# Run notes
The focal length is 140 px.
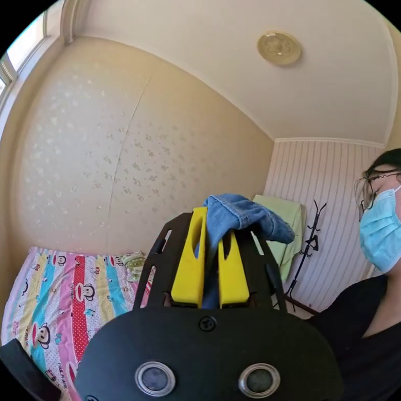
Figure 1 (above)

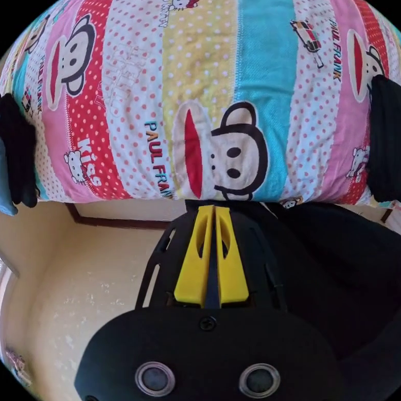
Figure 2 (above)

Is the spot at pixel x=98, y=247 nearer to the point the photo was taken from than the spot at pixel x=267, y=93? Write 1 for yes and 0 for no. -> 0
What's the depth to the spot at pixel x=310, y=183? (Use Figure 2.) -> 0.26 m
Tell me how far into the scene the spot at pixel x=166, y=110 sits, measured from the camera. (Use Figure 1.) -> 1.48 m
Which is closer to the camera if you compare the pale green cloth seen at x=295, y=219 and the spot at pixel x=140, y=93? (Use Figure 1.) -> the spot at pixel x=140, y=93
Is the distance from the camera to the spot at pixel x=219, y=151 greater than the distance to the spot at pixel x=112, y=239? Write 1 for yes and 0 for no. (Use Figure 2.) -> 0
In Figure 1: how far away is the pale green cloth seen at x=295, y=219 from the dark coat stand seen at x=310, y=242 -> 0.45 m
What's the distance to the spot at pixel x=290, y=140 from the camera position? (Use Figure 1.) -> 2.37 m
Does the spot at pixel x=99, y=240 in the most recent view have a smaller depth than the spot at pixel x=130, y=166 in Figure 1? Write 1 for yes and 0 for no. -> 1
